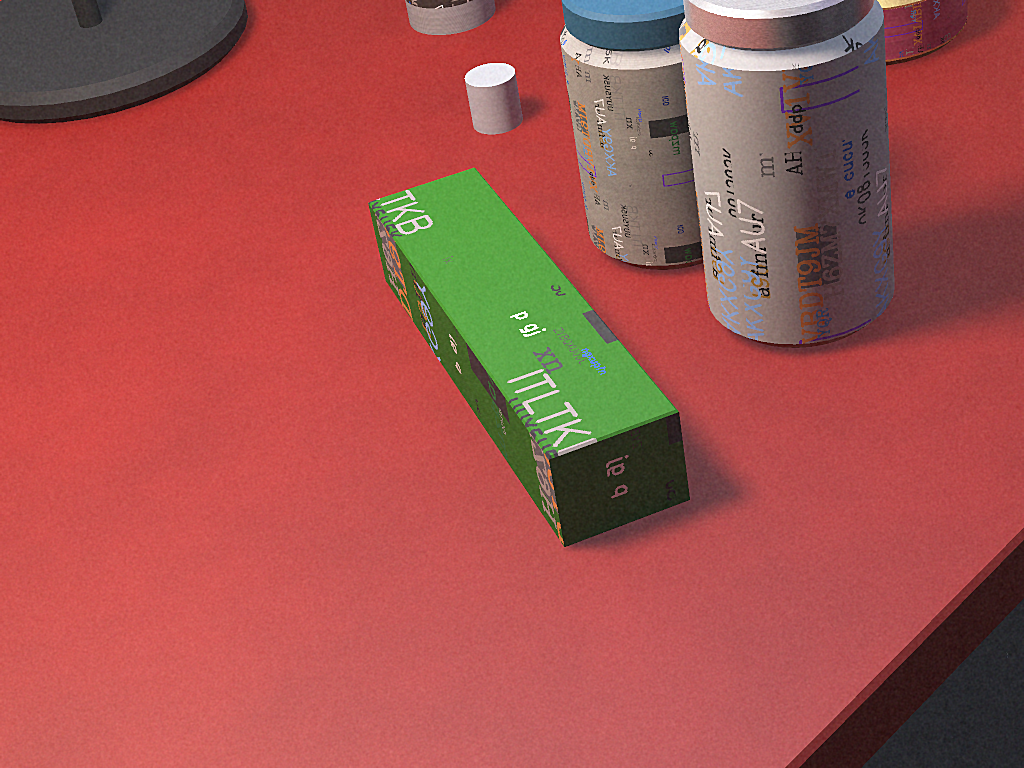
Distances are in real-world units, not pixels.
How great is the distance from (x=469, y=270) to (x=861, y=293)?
14.6 centimetres

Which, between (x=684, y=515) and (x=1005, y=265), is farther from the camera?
(x=1005, y=265)

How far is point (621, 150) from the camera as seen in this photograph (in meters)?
0.738

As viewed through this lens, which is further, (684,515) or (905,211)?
(905,211)

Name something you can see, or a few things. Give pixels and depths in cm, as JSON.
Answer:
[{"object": "cylinder", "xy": [494, 98], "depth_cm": 87.6}]

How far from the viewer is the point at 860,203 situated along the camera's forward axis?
0.680 meters

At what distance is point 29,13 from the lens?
104.0 cm

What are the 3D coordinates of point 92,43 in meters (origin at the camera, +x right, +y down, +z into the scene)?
(-0.219, -0.178, 0.995)

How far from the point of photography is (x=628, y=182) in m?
0.745

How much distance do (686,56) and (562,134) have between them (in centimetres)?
21.4

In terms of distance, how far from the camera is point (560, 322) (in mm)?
683

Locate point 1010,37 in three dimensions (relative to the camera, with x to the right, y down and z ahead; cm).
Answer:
(23.2, -16.1, 88.7)

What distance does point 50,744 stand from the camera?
60.5 centimetres

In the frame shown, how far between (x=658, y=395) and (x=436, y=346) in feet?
0.421

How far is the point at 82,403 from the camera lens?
758mm

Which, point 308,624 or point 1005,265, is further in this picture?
point 1005,265

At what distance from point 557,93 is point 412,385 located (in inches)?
9.16

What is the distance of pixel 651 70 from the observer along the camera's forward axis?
713 mm
